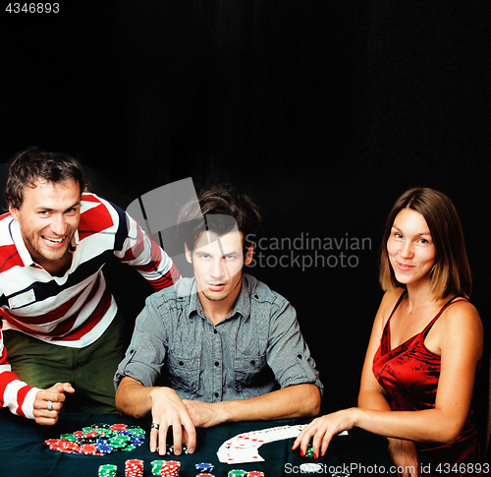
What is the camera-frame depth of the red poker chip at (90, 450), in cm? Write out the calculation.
Edges: (78, 451), (99, 453)
Actual span parallel to the image plane: about 6.4 cm
Span in pixels = sqrt((99 - 78)^2 + (453 - 451)^2) = 21 px
Focal length: about 490 px
Depth = focal length * actual span / span in pixels = 490 * 6.4 / 21 = 149.3 cm
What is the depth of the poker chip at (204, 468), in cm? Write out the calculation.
Edges: (195, 467), (214, 467)
Actual span parallel to the image plane: about 5.6 cm
Span in pixels = 214 - 195 = 19 px
Depth = focal length * actual span / span in pixels = 490 * 5.6 / 19 = 144.4 cm
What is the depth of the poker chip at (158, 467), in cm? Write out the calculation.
Edges: (158, 459), (158, 475)
Actual span parallel to the image plane: about 4.6 cm
Span in pixels = 475 - 459 = 16 px
Depth = focal length * actual span / span in pixels = 490 * 4.6 / 16 = 140.9 cm
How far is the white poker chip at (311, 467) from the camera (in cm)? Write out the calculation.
Edges: (299, 468), (322, 467)
Actual span parallel to the image plane: about 6.7 cm
Span in pixels = sqrt((322 - 299)^2 + (468 - 467)^2) = 23 px
Depth = focal length * actual span / span in pixels = 490 * 6.7 / 23 = 142.7 cm
